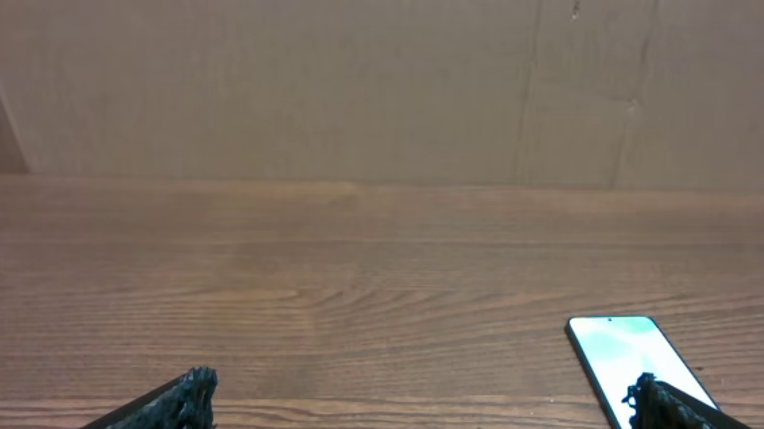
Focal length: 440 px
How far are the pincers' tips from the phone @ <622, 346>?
0.292 m.
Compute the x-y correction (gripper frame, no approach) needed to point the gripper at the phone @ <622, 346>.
Right by 0.150 m, down by 0.150 m.
